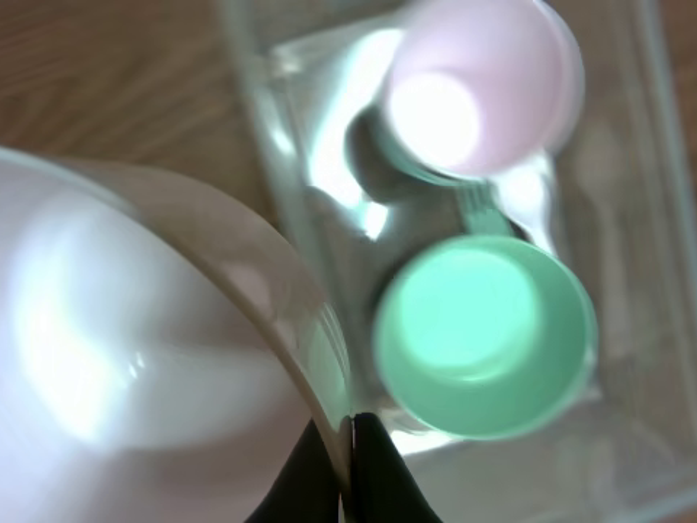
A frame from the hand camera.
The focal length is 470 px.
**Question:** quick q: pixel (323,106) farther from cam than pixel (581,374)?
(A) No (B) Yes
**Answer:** B

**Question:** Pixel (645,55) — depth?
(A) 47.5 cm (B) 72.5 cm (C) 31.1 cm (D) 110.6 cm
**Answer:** C

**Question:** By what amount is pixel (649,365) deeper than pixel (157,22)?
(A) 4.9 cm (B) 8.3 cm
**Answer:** A

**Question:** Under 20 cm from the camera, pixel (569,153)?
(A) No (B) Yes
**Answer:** A

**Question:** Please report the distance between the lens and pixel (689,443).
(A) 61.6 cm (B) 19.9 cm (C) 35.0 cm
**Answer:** C

